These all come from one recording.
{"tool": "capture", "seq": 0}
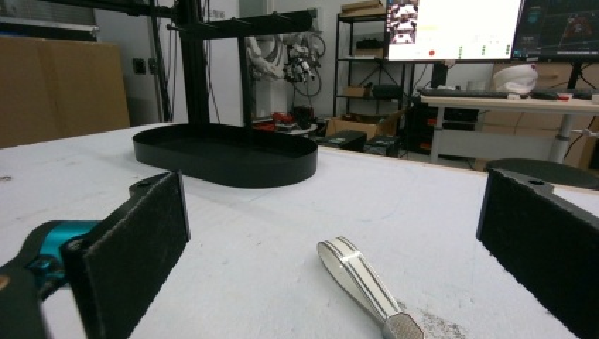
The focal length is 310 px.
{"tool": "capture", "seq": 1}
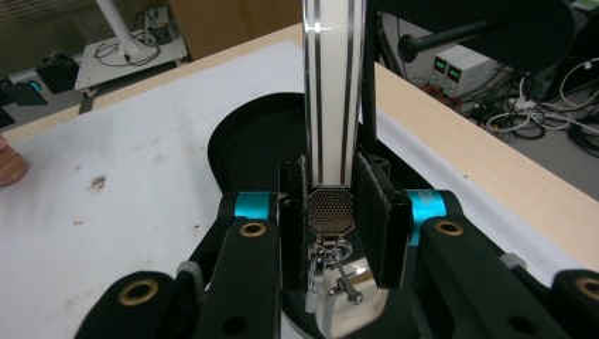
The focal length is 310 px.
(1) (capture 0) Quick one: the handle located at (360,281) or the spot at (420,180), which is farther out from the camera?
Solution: the spot at (420,180)
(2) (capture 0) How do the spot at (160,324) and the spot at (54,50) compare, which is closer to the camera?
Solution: the spot at (160,324)
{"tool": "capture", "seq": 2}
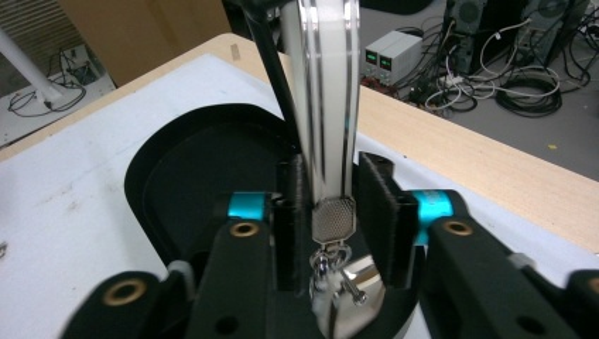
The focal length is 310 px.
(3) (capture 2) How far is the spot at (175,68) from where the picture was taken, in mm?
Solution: about 537 mm
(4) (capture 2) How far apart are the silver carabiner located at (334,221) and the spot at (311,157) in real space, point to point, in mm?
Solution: about 21 mm
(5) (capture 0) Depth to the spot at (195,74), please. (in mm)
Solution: about 1510 mm
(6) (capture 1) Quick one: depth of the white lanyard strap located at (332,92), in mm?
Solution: about 85 mm
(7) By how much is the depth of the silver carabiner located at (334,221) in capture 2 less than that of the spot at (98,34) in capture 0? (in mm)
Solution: 2131 mm
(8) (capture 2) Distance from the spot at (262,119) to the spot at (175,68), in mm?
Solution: about 297 mm
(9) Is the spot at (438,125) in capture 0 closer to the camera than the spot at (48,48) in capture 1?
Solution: yep
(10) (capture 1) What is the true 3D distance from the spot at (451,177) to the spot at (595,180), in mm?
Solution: about 1150 mm
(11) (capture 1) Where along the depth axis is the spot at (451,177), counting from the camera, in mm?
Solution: about 297 mm
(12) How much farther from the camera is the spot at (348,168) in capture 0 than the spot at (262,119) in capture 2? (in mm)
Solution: 85 mm
